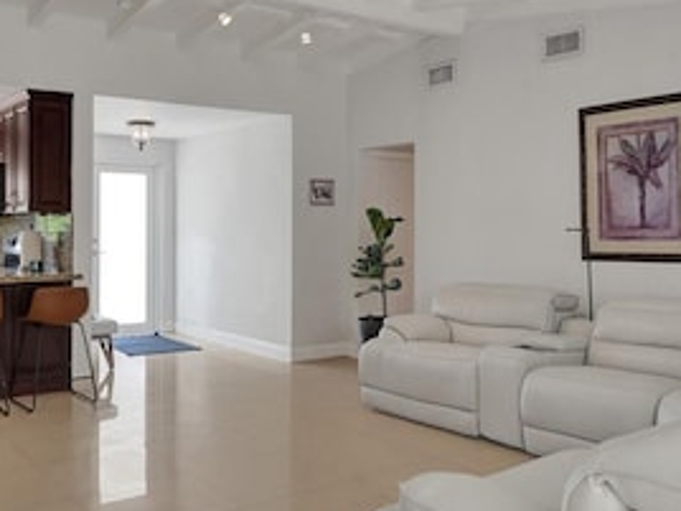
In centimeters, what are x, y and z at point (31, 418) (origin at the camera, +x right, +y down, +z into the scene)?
(-215, 113, 538)

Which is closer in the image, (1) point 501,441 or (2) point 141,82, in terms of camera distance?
(1) point 501,441

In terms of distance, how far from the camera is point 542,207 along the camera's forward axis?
19.9 ft

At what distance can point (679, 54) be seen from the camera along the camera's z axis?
523 cm

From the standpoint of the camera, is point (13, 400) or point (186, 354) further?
point (186, 354)

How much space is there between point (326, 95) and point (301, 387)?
303 centimetres

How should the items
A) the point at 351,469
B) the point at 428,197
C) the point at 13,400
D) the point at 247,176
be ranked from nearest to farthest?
the point at 351,469
the point at 13,400
the point at 428,197
the point at 247,176

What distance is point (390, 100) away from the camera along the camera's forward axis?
7.41 meters

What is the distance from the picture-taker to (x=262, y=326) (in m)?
8.08

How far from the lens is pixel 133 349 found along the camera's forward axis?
8.31 metres

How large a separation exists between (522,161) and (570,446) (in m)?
2.48

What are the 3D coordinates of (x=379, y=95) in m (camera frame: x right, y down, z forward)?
(0.38, -1.57, 7.52)

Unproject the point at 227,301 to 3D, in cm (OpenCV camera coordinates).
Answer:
(-127, 50, 862)

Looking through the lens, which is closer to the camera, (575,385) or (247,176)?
(575,385)

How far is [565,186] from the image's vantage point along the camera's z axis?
19.4 ft

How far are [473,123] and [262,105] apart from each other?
2066 mm

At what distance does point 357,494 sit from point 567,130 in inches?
130

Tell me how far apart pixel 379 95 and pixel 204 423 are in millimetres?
3716

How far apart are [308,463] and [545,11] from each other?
3.82 metres

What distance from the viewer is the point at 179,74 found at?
6820mm

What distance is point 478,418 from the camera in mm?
5038

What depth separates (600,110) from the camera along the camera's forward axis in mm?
5639

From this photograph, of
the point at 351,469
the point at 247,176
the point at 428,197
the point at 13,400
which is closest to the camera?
the point at 351,469
